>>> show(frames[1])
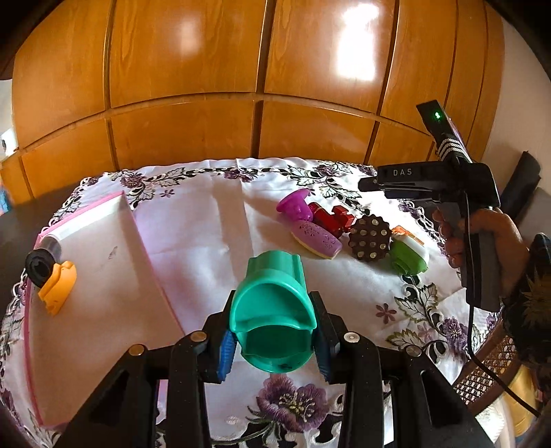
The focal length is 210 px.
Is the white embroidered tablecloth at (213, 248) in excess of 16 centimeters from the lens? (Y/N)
Y

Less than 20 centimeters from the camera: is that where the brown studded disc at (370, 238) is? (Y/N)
N

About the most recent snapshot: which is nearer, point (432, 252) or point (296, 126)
point (432, 252)

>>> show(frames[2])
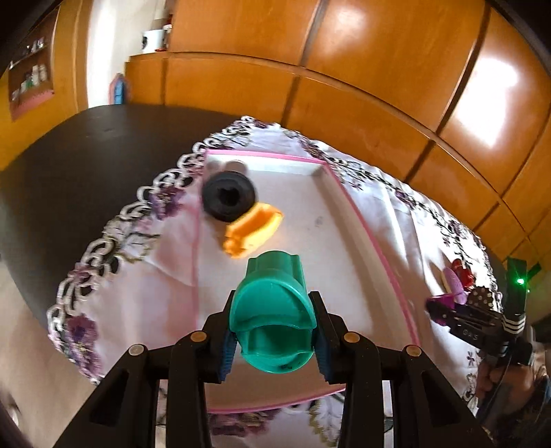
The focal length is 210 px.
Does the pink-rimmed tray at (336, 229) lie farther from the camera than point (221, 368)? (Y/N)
Y

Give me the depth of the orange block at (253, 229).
20.3 centimeters

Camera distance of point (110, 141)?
30.7 centimeters

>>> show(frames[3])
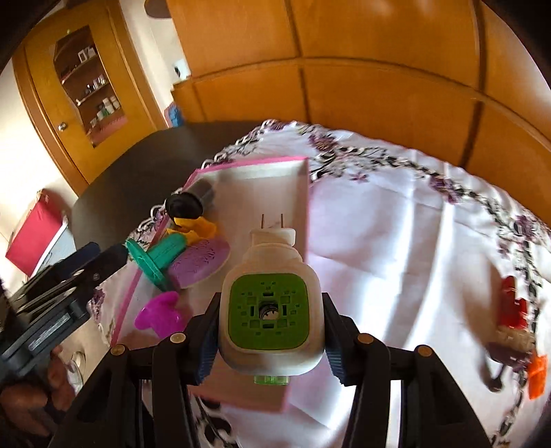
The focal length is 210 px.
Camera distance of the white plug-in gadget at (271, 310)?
9.0 centimeters

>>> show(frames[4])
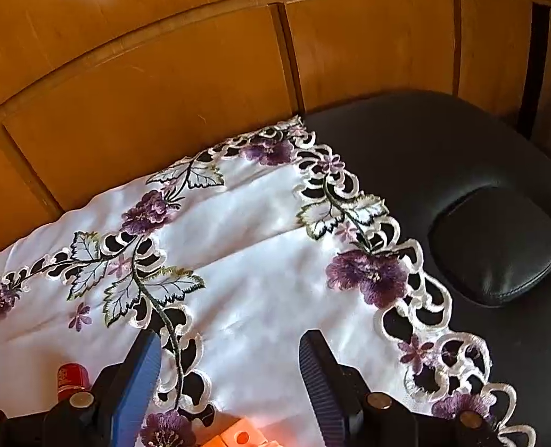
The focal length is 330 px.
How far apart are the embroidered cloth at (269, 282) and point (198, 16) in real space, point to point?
32.0 centimeters

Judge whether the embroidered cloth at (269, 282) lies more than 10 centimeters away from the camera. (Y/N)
Y

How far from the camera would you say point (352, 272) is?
24.3 centimeters

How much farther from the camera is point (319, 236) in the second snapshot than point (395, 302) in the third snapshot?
7.7 centimeters

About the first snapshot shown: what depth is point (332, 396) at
13.9 centimeters

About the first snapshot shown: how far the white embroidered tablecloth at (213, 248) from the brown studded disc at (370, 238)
20.1 centimeters

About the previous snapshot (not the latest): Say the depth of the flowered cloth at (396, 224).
22.4 centimeters

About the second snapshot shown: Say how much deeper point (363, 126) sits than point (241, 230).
24.8 centimeters

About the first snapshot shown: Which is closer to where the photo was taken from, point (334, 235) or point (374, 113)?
point (334, 235)

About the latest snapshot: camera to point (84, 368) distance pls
20.9 centimeters

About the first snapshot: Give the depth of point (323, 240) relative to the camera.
26.3 centimeters

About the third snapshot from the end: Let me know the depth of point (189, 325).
15.4 centimeters

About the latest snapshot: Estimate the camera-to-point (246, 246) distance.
27.5 centimeters

